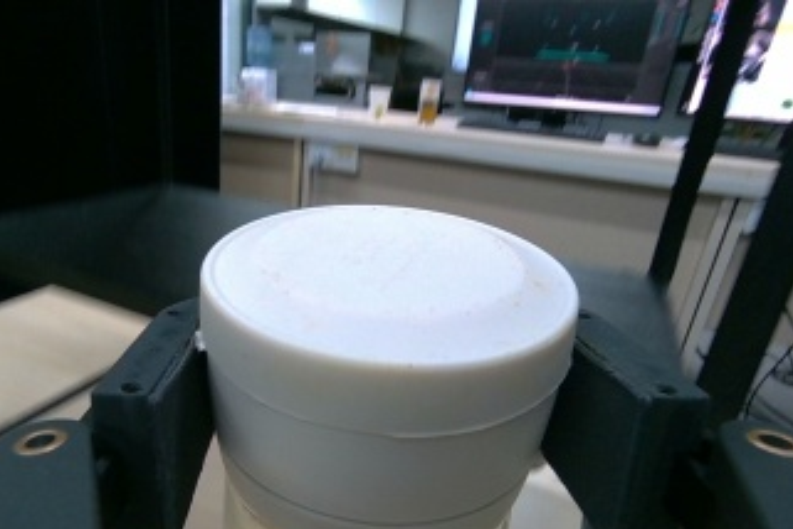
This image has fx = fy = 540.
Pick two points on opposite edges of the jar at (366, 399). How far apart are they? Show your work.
True size ≈ 5.0 cm
Endpoints: (213, 399), (554, 399)
Size in the image = 554 - 213 = 341 px
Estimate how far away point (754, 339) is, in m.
0.16
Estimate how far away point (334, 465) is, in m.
0.07
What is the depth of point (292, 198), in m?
1.71
